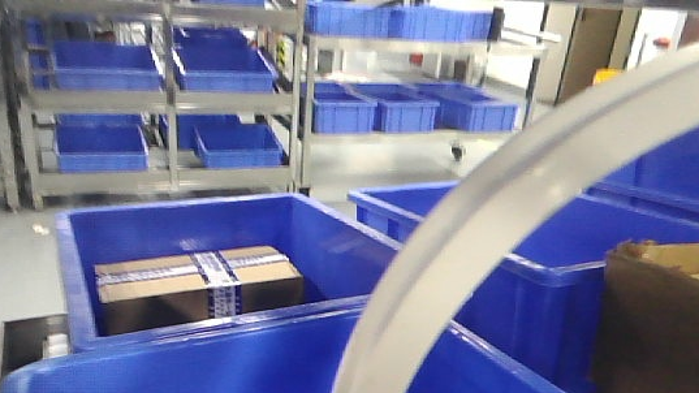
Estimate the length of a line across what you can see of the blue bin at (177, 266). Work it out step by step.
Physical size ~ 34.6 cm
Edges: (64, 282), (385, 238)
Apparent size = sqrt((385 - 64)**2 + (282 - 238)**2) = 324 px
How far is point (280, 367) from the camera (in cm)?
52.6
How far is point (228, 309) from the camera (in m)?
0.862
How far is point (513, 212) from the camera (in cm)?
9.8
